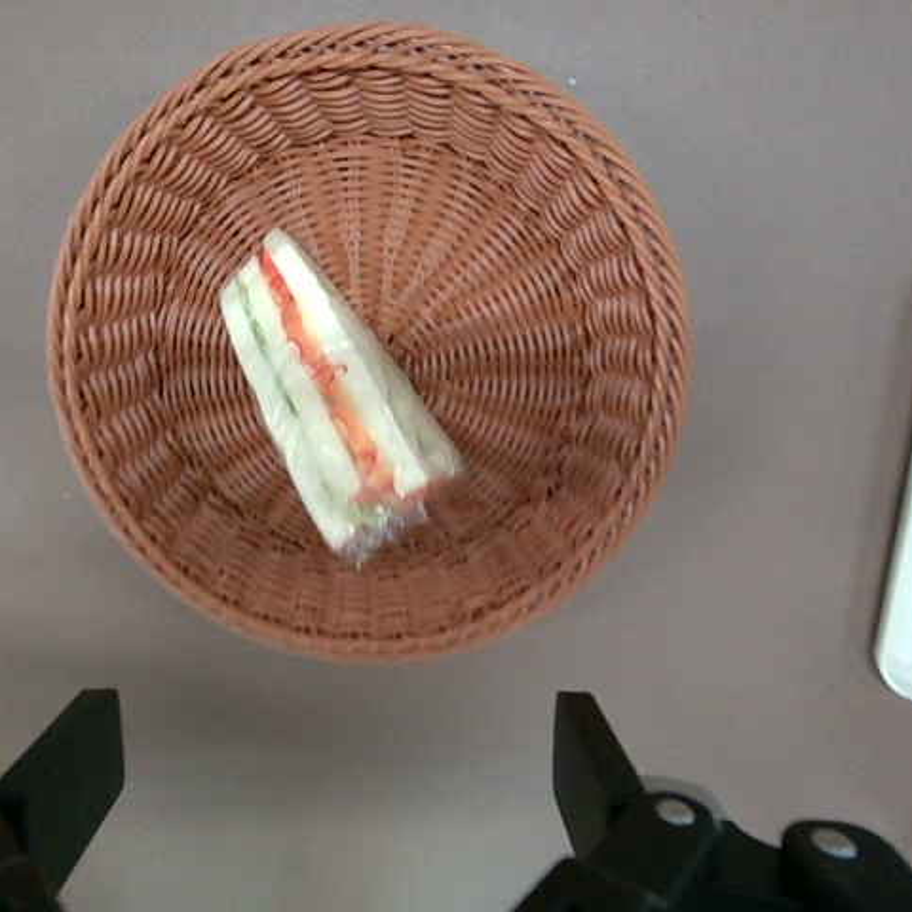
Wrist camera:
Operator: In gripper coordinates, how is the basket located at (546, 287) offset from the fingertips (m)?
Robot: right by 0.086 m / up by 0.105 m / forward by 0.218 m
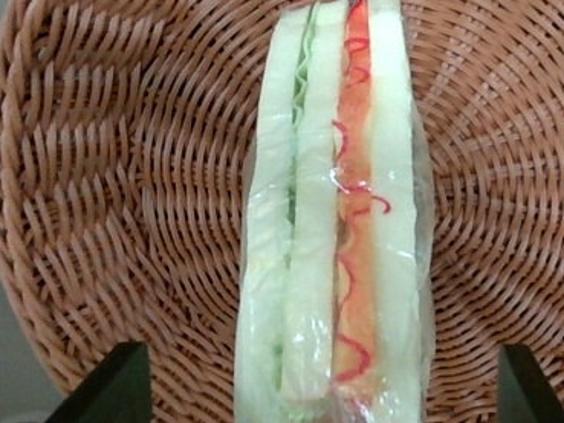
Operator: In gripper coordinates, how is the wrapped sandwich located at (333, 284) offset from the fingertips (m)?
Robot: right by 0.002 m / up by 0.021 m / back by 0.003 m
